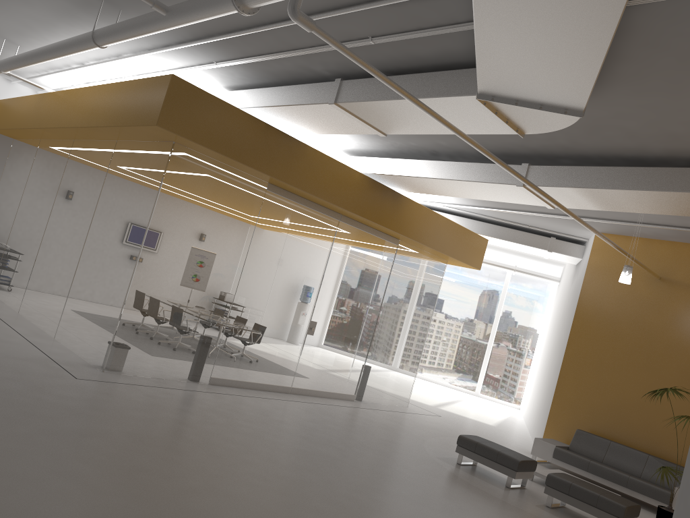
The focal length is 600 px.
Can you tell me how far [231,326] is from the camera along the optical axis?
9406mm

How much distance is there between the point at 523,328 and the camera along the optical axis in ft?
64.5

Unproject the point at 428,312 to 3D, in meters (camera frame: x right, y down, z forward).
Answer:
(1.79, 1.15, 12.88)

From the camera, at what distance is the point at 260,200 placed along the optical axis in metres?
9.42

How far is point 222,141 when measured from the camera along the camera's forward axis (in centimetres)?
824

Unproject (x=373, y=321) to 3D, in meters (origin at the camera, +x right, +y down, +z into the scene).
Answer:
(0.56, 1.22, 11.71)

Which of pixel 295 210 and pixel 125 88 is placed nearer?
pixel 125 88

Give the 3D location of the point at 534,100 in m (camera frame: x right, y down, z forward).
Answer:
(1.77, -1.48, 5.59)

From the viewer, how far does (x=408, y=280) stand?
12259mm

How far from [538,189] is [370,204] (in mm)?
3644

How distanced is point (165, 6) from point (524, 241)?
9.65m

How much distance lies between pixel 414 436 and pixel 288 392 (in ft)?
7.50

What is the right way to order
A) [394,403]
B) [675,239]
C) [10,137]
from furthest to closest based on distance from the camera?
[10,137] → [394,403] → [675,239]

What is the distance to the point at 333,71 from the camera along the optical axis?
24.3 ft

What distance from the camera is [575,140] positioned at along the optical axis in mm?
7385

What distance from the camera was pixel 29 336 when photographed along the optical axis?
9019 millimetres

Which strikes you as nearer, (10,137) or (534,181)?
(534,181)

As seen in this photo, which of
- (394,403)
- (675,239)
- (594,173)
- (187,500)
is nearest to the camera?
(187,500)

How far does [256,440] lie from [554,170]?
16.8 ft

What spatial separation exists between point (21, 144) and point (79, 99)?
173 inches

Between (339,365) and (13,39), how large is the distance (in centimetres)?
800

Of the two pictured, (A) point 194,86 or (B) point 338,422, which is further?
(B) point 338,422

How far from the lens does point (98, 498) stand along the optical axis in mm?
4219
